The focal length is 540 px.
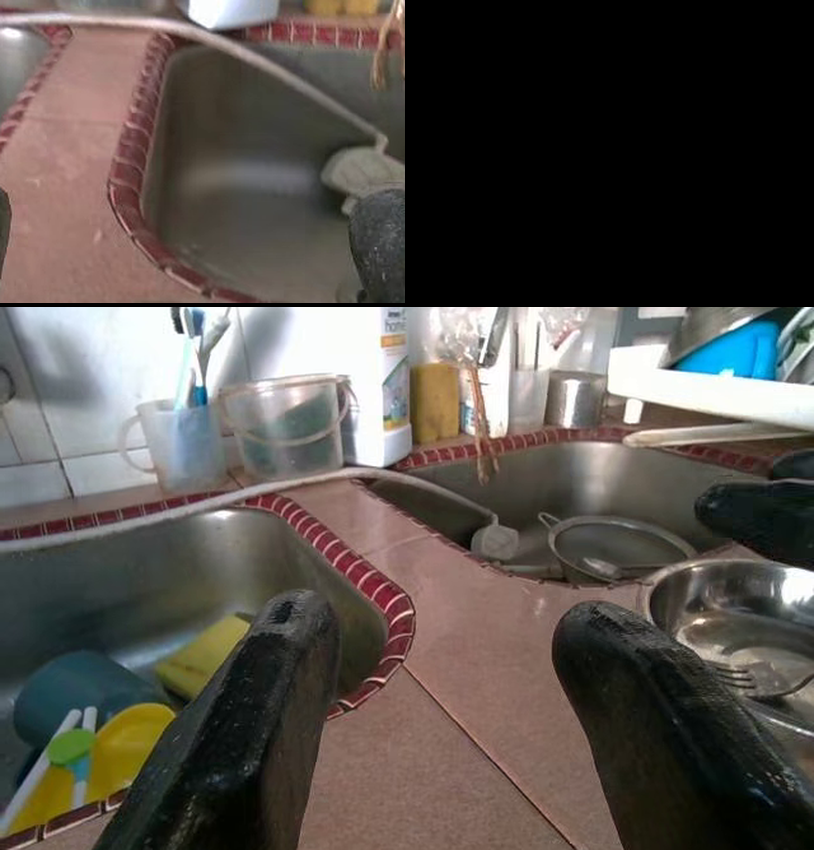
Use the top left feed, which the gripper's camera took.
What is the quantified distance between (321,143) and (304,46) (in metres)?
0.095

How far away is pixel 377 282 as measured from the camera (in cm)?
9.6

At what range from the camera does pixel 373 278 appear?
0.097 metres

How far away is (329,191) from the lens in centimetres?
52.8

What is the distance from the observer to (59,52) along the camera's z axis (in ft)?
1.339

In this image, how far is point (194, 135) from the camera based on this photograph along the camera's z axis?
503 millimetres

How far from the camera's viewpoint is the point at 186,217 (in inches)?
19.20

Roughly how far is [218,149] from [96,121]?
22.0 centimetres

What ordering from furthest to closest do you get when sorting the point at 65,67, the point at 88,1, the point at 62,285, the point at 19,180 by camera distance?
the point at 88,1, the point at 65,67, the point at 19,180, the point at 62,285

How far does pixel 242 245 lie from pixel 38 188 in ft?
0.842

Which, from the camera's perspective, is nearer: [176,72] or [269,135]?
[176,72]

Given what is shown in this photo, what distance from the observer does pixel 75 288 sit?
0.651 ft

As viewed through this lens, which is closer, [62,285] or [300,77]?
[62,285]

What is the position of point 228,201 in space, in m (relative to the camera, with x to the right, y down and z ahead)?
(0.024, 0.048, 0.520)

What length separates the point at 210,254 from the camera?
0.457 meters

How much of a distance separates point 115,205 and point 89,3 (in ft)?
0.810

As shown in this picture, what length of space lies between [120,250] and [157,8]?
0.930 ft

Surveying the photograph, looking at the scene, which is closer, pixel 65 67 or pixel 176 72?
pixel 65 67

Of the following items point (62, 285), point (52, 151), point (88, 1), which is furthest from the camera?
point (88, 1)

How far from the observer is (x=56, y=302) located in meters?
0.192

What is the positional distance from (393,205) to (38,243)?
0.161m

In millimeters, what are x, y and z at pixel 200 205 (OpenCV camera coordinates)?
(-3, 51, 507)

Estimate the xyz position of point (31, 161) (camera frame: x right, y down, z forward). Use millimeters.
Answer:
(-89, 5, 271)
